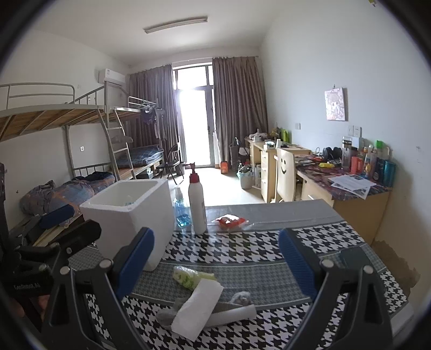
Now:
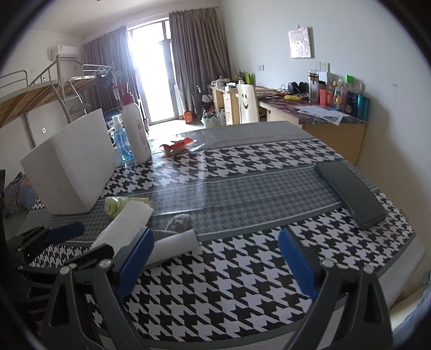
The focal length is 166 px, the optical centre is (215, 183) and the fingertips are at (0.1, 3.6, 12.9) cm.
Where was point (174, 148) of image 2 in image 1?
[230, 227]
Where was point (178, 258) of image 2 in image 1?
[239, 321]
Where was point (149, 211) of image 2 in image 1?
[220, 288]
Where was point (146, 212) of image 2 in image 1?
[218, 289]
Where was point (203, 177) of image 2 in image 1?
[256, 259]
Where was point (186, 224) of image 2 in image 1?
[248, 300]
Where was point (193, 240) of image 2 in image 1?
[253, 311]
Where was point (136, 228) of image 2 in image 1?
[213, 302]
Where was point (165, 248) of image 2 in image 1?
[233, 315]
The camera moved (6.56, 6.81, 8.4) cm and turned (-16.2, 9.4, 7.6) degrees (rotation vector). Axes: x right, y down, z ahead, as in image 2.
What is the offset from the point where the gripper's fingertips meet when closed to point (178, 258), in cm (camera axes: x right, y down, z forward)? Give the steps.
In image 1: (239, 321)
Lens distortion: too large to triangulate
Estimated depth ≈ 16.2 cm
Right of the camera ≈ -4.0 cm
Down from the camera ≈ 8.1 cm
From the fingertips = (right, down, depth) - fingertips = (-4.0, 8.1, 16.2) - (0.1, 3.6, 12.9) = (-4.1, 4.5, 3.3) cm
Between the fingers? no
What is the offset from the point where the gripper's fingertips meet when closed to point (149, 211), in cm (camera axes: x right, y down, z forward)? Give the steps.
In image 1: (220, 288)
Lens distortion: too large to triangulate
Estimated depth ≈ 18.5 cm
Right of the camera ≈ -8.0 cm
Down from the camera ≈ 3.3 cm
From the fingertips = (right, down, depth) - fingertips = (-8.0, 3.3, 18.5) - (0.1, 3.6, 12.9) = (-8.1, -0.3, 5.6) cm
Between the fingers? no
